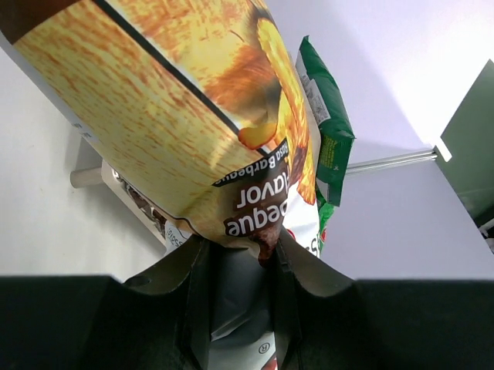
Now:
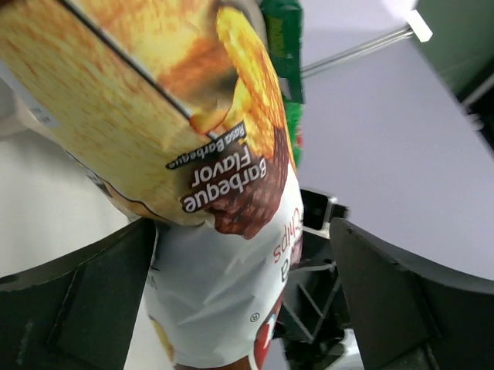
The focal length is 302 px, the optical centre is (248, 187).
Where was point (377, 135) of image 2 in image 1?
[397, 243]
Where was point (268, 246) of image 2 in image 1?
hidden
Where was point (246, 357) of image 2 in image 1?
out of view
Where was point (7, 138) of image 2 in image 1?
[82, 186]
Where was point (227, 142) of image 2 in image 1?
moved
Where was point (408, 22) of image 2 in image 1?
[436, 145]
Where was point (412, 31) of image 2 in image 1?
[436, 154]
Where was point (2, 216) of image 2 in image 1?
[60, 254]
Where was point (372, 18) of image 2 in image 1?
[402, 138]
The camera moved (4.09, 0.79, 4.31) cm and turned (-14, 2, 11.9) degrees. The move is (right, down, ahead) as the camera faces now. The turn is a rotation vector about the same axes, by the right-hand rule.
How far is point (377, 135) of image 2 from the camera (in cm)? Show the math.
In image 1: (397, 243)
Lens distortion: small
Without the rotation = (397, 243) rotated by (14, -2, -11.9) degrees = (384, 139)
Shift in x = 384 - 377 = 7 px, too small to triangulate
Depth by eye ~ 92.4 cm
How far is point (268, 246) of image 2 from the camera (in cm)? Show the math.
In image 1: hidden, so can't triangulate
Depth by eye ~ 14.1 cm
